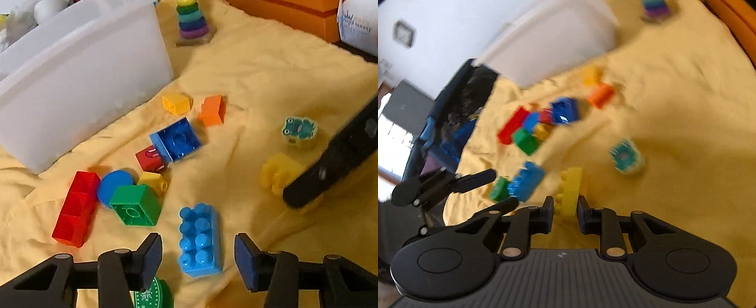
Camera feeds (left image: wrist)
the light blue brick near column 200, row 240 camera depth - 16 centimetres
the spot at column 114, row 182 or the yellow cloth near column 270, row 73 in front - The spot at column 114, row 182
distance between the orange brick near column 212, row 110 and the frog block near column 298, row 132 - 9 centimetres
